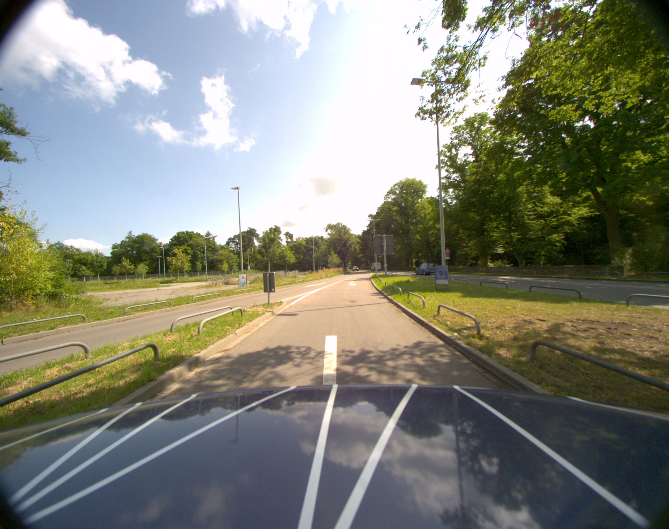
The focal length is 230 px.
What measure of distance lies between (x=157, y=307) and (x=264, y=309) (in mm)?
6376

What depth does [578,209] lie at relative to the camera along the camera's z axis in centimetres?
2198

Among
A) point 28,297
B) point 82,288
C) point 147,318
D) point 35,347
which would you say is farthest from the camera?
point 82,288

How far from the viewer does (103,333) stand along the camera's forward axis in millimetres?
7211

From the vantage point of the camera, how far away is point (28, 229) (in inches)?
412

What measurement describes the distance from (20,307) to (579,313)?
20917mm

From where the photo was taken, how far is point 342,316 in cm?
781

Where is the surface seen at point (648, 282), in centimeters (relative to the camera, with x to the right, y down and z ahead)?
(1715, 86, 1286)

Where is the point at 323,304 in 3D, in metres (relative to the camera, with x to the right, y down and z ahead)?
(-0.55, 1.64, 10.21)

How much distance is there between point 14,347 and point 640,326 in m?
14.7

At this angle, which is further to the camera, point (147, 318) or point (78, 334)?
point (147, 318)

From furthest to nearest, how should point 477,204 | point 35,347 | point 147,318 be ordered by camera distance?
point 477,204, point 147,318, point 35,347

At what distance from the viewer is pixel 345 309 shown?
356 inches

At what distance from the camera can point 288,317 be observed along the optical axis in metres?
7.83

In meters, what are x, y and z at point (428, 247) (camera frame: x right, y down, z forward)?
(18.32, -3.93, 46.64)

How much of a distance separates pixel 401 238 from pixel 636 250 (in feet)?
129

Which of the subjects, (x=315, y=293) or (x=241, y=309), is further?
(x=315, y=293)

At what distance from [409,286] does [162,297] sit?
1682cm

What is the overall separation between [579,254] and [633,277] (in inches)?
939

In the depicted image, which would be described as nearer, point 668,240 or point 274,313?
point 274,313

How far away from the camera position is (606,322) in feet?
16.7

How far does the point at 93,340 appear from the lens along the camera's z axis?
637 cm

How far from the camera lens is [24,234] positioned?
10316mm
